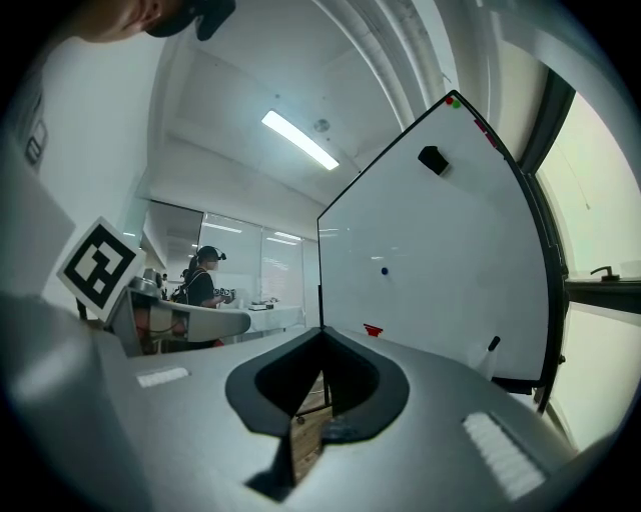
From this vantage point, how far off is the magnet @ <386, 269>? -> 0.60 m
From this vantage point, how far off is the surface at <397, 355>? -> 0.06 m
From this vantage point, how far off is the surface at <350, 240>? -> 0.85 m
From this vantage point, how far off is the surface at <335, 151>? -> 2.34 m
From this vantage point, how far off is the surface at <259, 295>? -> 2.61 m
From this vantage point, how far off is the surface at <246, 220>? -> 2.66 m
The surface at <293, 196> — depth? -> 3.44 m
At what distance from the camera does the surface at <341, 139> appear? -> 2.06 m
